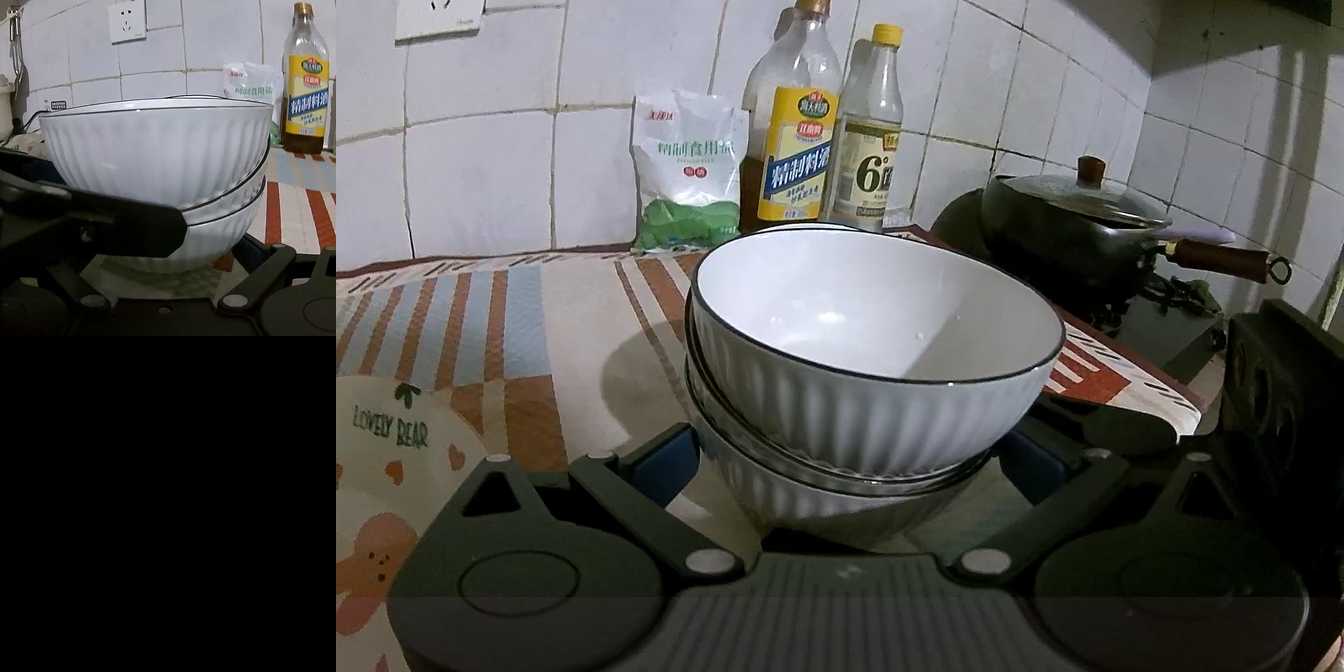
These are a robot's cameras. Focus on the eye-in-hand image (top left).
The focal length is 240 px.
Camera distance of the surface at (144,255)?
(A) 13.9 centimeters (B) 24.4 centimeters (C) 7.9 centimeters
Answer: (C)
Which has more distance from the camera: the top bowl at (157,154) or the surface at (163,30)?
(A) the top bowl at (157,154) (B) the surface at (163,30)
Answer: (B)
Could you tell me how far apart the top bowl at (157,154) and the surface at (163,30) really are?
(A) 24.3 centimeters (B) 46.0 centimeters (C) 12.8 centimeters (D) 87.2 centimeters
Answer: (B)
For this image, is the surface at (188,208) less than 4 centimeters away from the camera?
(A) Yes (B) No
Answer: (B)
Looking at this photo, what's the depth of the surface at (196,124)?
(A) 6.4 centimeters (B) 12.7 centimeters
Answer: (A)
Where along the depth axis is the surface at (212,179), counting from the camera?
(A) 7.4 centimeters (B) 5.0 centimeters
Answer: (A)
